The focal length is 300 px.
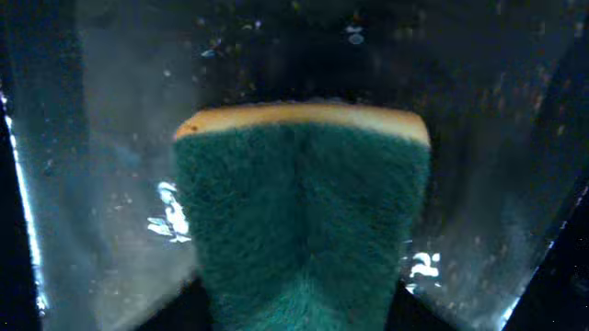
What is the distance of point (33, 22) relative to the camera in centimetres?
8.0

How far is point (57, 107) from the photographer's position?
0.289ft

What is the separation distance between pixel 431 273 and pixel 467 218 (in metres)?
0.023

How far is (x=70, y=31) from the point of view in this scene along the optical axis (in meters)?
0.080

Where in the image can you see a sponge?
(304, 240)

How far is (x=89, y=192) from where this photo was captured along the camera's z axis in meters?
0.098

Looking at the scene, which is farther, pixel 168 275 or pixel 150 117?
pixel 168 275

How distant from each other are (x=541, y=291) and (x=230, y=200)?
0.346ft

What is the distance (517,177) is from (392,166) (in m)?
0.050

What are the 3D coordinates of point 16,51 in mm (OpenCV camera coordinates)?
(-79, -32, 83)

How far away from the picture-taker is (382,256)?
0.229 ft

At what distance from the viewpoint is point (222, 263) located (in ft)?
0.231

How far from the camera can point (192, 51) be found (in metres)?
0.080

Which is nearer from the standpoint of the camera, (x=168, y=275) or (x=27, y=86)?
(x=27, y=86)

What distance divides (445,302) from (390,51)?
0.089 metres

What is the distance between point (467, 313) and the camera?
4.23 inches

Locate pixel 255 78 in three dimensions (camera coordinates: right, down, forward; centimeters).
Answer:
(-1.1, -2.4, 8.2)
